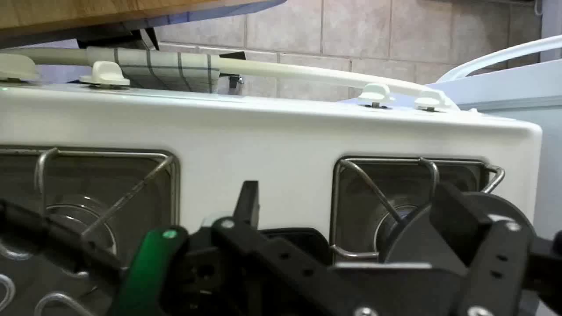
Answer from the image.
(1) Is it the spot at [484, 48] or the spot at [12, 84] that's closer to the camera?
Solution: spot at [12, 84]
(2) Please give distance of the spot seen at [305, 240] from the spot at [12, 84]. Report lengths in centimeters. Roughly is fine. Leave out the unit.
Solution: 33
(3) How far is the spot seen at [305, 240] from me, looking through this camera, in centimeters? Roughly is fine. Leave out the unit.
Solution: 36
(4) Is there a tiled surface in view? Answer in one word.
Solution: Yes
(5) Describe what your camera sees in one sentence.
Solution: A white stove with metal burner grates, white knobs and a pale handle along its front is seen from above, with a tiled floor beyond it and black gripper parts in the foreground.
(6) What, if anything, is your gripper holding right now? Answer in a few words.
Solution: Nothing that I can see.
